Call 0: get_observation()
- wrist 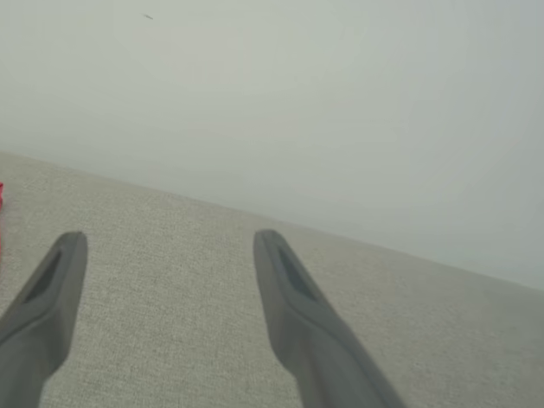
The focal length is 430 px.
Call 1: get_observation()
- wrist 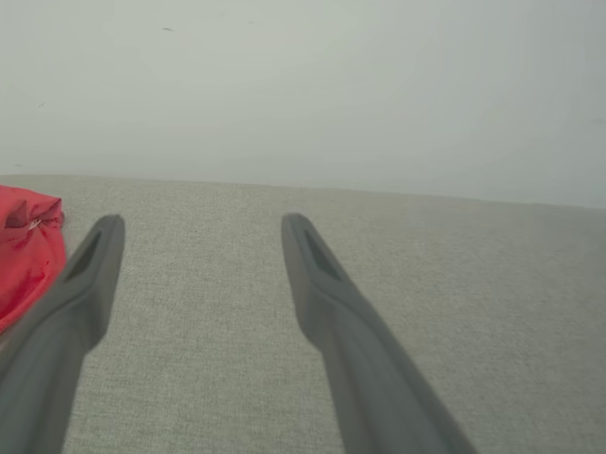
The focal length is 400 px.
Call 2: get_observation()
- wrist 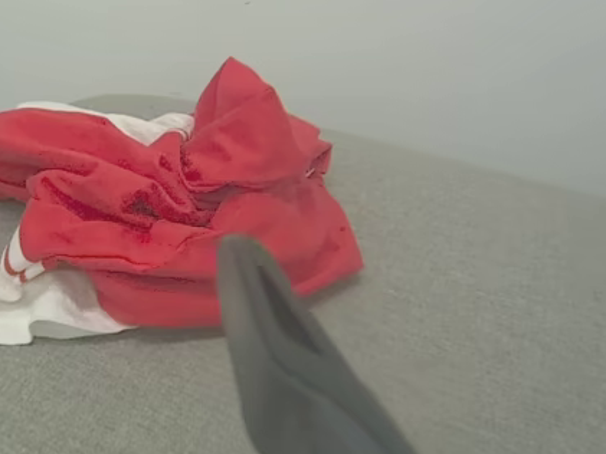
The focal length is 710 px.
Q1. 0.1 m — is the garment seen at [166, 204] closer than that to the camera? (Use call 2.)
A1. nope

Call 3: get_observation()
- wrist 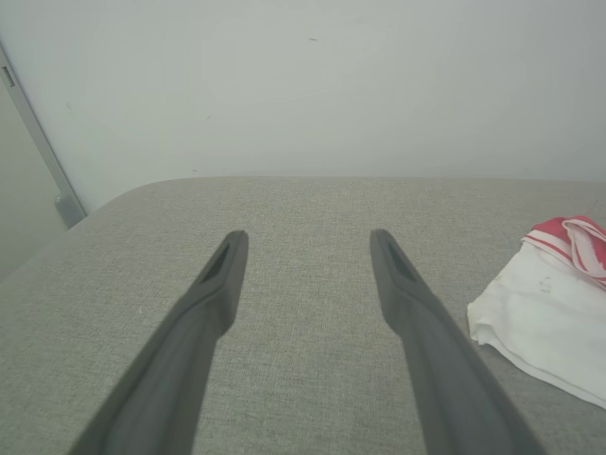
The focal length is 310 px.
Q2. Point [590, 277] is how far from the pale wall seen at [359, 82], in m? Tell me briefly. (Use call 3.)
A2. It's about 0.421 m.

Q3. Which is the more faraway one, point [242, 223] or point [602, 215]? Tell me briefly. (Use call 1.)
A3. Farther: point [602, 215]

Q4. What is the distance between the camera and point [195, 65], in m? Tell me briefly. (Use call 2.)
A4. That's 0.769 m.

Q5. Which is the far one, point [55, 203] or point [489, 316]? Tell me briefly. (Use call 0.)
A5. It's point [489, 316].

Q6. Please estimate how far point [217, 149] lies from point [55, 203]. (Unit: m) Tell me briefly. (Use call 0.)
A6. Roughly 0.293 m.

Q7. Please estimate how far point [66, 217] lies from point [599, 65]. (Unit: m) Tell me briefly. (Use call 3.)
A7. About 1.101 m, straight-line.

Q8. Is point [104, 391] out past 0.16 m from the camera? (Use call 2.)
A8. yep

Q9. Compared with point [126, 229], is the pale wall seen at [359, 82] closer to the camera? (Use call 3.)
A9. nope

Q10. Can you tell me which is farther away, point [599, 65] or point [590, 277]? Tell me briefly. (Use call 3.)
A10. I think point [599, 65].

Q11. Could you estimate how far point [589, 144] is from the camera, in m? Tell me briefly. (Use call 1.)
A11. Roughly 0.694 m from the viewpoint.

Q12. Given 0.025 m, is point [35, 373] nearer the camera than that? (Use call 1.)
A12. nope

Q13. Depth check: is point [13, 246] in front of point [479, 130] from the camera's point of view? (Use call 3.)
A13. nope

